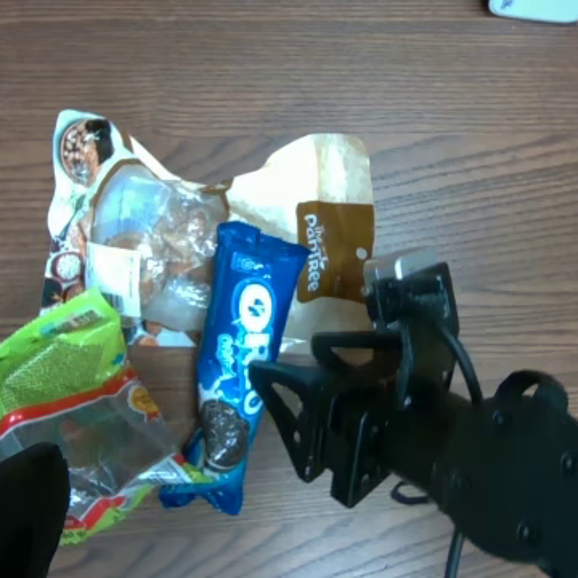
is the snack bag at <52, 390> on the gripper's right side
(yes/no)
No
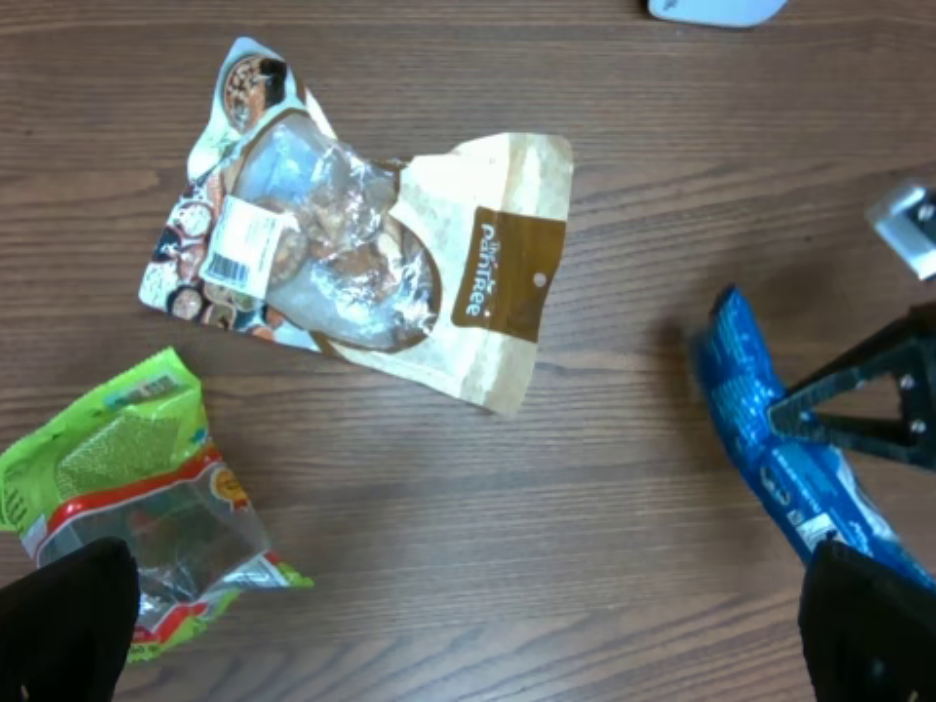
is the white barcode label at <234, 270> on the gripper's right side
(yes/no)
No
